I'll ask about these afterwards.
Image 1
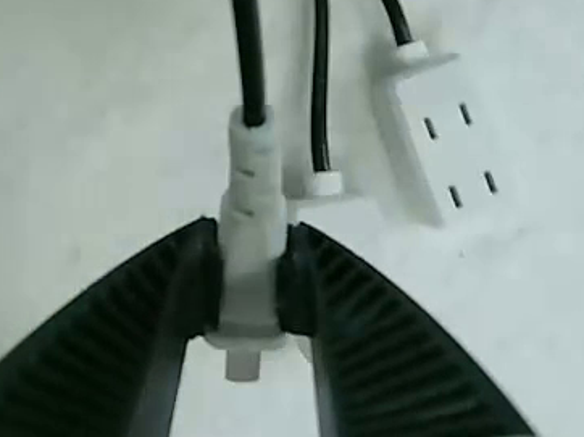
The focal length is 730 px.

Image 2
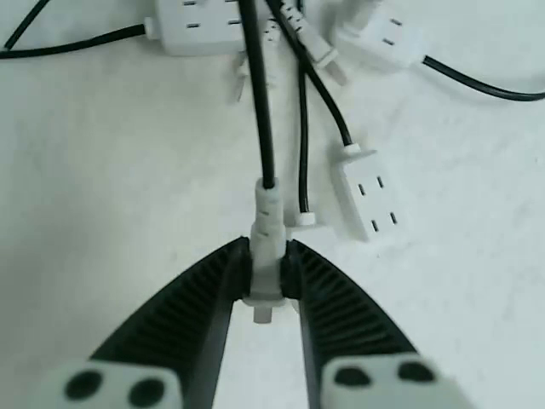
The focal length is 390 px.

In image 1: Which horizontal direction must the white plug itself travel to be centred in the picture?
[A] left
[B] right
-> A
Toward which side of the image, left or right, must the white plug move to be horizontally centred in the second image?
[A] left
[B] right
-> A
